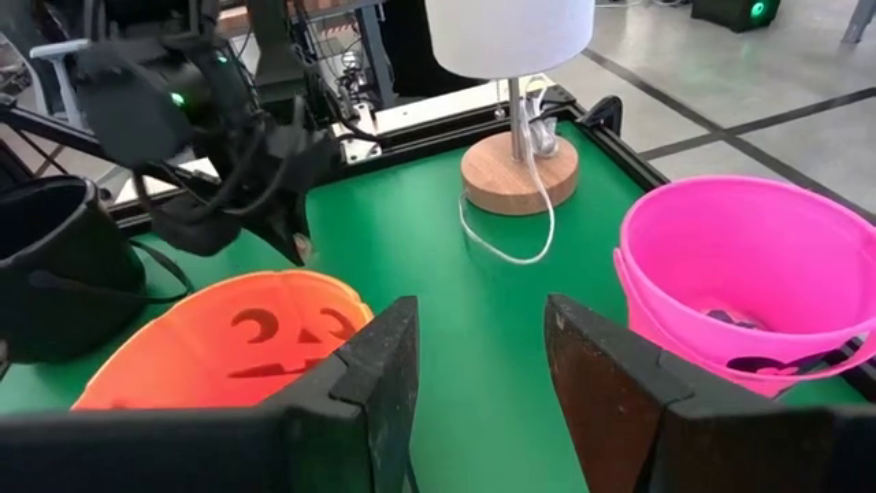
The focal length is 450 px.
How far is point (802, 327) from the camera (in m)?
0.311
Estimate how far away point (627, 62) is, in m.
2.721
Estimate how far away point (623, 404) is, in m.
0.071
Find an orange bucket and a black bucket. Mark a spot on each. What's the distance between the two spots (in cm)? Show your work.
Orange bucket: at (214, 356), depth: about 32.0 cm
Black bucket: at (71, 266), depth: about 40.3 cm
Difference across the image: about 18.3 cm
Depth difference = 40.3 - 32.0 = 8.3 cm
Straight-line distance = sqrt(difference across the image^2 + depth difference^2) = sqrt(18.3^2 + 8.3^2) = 20.1 cm
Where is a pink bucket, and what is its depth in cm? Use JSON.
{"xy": [746, 264], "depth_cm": 34.3}
